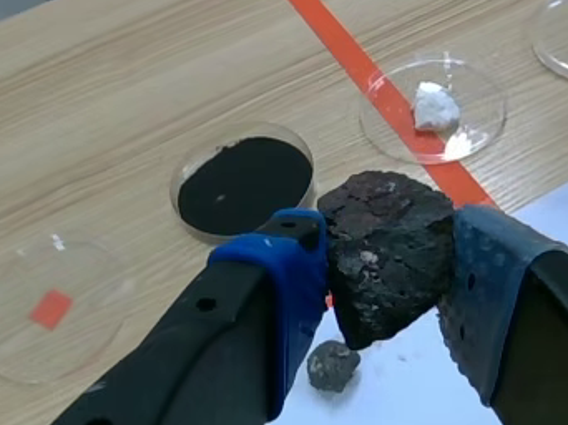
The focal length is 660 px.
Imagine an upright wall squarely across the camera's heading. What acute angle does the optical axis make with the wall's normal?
roughly 51 deg
